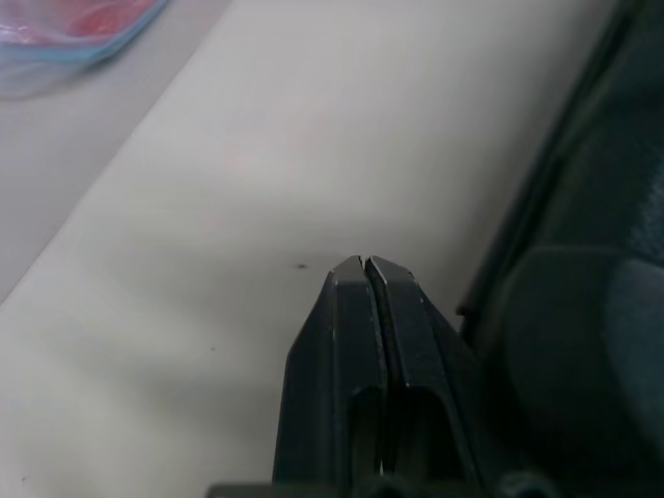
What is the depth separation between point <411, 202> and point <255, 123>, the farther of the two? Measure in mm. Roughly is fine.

28mm

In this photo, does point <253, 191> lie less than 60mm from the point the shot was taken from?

no

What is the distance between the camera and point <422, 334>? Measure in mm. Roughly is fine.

66mm

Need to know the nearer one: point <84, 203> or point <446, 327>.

point <446, 327>

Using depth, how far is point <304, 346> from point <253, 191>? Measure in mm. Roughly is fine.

77mm

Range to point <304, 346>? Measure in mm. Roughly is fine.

65mm

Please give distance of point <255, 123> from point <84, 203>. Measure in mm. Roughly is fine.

68mm

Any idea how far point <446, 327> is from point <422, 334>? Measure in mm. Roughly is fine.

6mm

